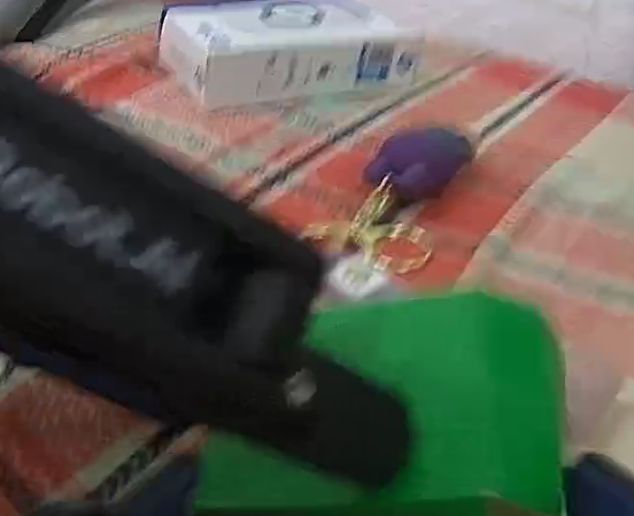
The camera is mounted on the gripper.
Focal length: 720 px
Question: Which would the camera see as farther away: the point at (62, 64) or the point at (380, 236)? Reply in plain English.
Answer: Looking at the point at (62, 64) and the point at (380, 236), the one further back is the point at (62, 64).

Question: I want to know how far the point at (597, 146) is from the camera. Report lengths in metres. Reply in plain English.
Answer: The camera sees the point at (597, 146) at a depth of 0.317 m.

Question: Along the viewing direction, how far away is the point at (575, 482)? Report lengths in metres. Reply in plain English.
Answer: The point at (575, 482) sits 0.118 m from the camera.

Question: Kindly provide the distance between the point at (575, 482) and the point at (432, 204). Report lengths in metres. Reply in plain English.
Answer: Measured in 3D, the distance from the point at (575, 482) to the point at (432, 204) is 0.157 m.

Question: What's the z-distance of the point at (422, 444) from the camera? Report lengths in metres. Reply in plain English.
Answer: The distance from the camera to the point at (422, 444) is 0.122 m.

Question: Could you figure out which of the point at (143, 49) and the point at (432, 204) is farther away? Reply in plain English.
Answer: Between the point at (143, 49) and the point at (432, 204), the more distant from the lens is the point at (143, 49).

